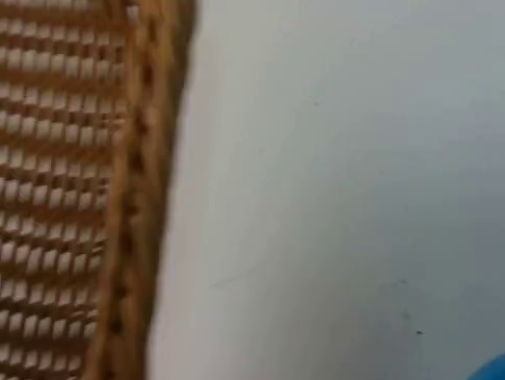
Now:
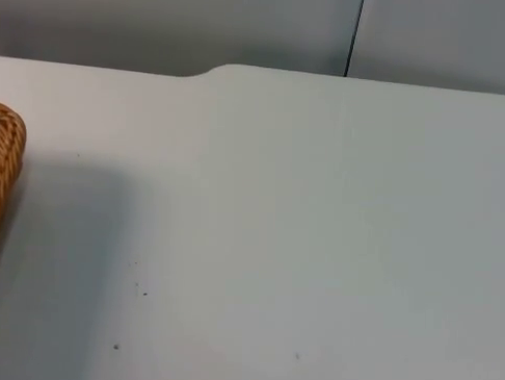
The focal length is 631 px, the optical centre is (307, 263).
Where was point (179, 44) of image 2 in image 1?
out of view
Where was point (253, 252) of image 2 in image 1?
out of view
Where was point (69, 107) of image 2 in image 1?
[315, 17]
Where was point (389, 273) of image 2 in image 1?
out of view
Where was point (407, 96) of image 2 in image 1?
out of view
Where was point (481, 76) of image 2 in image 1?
out of view
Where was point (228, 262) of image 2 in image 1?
out of view
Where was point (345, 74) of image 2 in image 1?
out of view
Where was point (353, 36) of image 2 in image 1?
out of view
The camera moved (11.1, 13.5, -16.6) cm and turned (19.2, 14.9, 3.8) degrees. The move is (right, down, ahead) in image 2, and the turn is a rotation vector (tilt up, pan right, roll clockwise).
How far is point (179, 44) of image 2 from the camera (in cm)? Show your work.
Same point in image 1: out of view, so can't triangulate
Estimated depth ≈ 68.5 cm
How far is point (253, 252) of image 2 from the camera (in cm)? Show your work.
Same point in image 1: out of view, so can't triangulate
Estimated depth ≈ 54.1 cm
